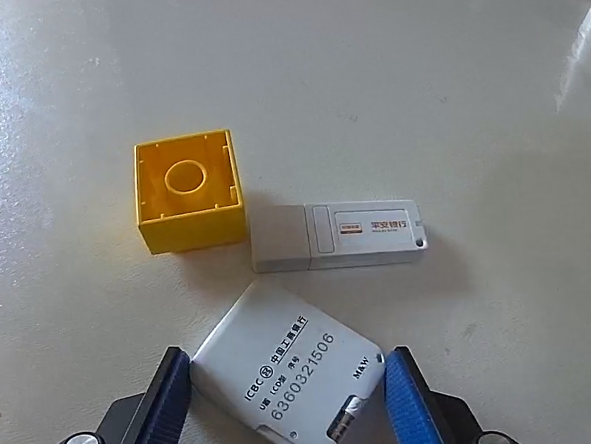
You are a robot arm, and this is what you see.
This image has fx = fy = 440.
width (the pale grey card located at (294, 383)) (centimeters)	4.8
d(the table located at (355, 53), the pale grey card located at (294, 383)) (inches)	6.2
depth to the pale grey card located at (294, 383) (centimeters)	11.8
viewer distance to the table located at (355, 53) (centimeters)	19.7
